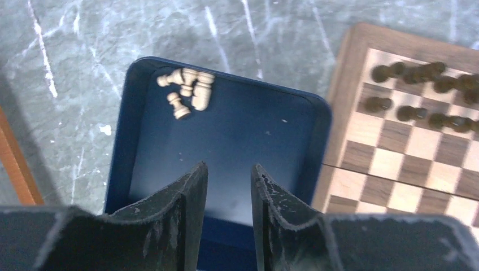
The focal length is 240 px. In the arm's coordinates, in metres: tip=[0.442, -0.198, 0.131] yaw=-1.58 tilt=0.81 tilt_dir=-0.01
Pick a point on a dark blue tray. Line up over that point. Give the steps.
Dark blue tray: pixel (263, 123)
Where the gripper would land: (233, 144)
Error right in the image ≈ 0.033 m
Error up in the image ≈ 0.023 m
Image right, in the arm's axes = (cos(yaw), sin(yaw)) = (cos(-1.58), sin(-1.58)) = (-0.009, -1.000)
Image up, in the arm's axes = (-sin(yaw), cos(yaw)) = (1.000, -0.009)
Move = error right × image right + error up × image up = 0.033 × (-0.009, -1.000) + 0.023 × (1.000, -0.009) = (0.023, -0.033) m
New position = tip + move = (0.442, -0.198) + (0.023, -0.033) = (0.465, -0.231) m
Distance to move = √(0.023² + (-0.033)²) = 0.040 m
Lined up before the move (within 0.02 m)? 0.040 ≥ 0.02, so no
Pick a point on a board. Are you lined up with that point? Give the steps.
Board: pixel (400, 167)
Where the gripper would land: (233, 144)
Error right in the image ≈ 0.172 m
Error up in the image ≈ -0.019 m
Image right, in the arm's axes = (cos(yaw), sin(yaw)) = (cos(-1.58), sin(-1.58)) = (-0.009, -1.000)
Image up, in the arm's axes = (-sin(yaw), cos(yaw)) = (1.000, -0.009)
Move = error right × image right + error up × image up = 0.172 × (-0.009, -1.000) + (-0.019) × (1.000, -0.009) = (-0.021, -0.172) m
New position = tip + move = (0.442, -0.198) + (-0.021, -0.172) = (0.421, -0.370) m
Distance to move = √((-0.021)² + (-0.172)²) = 0.173 m
Lined up (within 0.02 m)? 0.173 ≥ 0.02, so no
